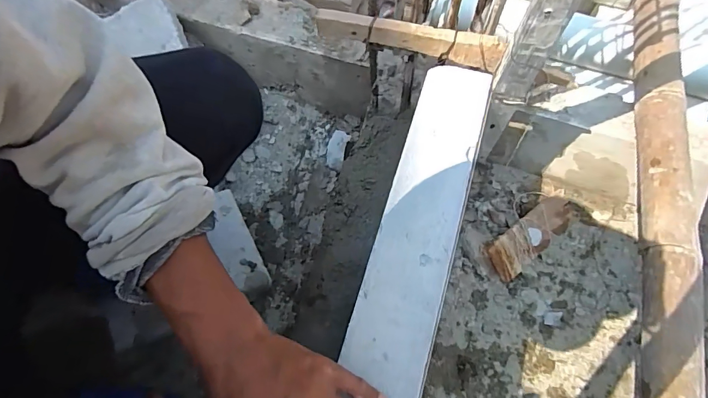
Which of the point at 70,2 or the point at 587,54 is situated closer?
the point at 70,2

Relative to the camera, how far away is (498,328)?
73.9cm

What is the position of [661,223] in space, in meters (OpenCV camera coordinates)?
(0.402, 0.032, 0.539)

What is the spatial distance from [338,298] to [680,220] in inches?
17.80

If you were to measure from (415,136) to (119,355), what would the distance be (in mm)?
531

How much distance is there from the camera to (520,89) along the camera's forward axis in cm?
45.2

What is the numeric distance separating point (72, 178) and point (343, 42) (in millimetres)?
545

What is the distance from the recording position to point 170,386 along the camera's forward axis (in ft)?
2.036

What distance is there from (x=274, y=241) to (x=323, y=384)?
52.4 centimetres

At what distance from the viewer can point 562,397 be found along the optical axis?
70.8 centimetres

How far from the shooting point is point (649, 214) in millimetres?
556

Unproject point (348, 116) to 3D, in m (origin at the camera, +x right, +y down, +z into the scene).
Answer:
(-0.010, -0.167, 0.831)

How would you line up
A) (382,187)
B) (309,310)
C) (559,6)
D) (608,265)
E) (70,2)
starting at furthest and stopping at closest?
1. (608,265)
2. (382,187)
3. (309,310)
4. (559,6)
5. (70,2)

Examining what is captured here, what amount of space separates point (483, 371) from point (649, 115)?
488mm

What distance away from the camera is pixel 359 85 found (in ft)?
2.468

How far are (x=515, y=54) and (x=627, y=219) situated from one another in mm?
543

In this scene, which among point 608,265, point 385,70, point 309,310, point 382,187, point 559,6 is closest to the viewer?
point 559,6

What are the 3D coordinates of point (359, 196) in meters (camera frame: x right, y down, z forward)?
(0.008, -0.003, 0.567)

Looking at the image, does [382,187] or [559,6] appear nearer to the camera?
[559,6]

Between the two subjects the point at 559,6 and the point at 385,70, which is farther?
the point at 385,70

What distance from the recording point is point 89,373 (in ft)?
1.886

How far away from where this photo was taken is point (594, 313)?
0.754 metres

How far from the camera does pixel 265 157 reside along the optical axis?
2.875 ft
